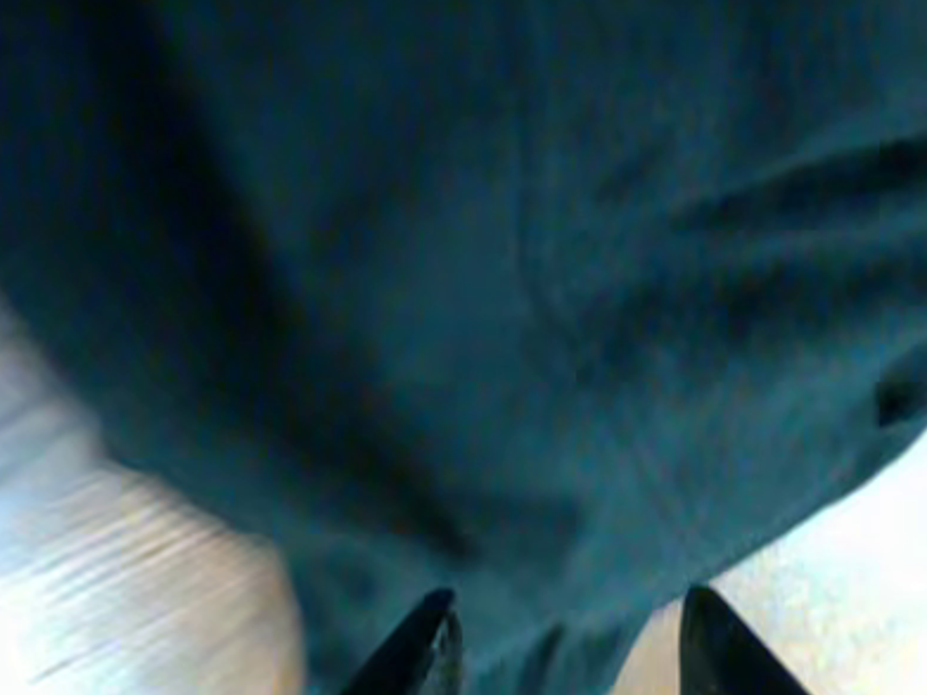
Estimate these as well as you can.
The distance between the lens and the dark fabric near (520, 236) is 12 cm.
To center the dark fabric on the tool axis, the gripper moves 1 cm left and 4 cm up.
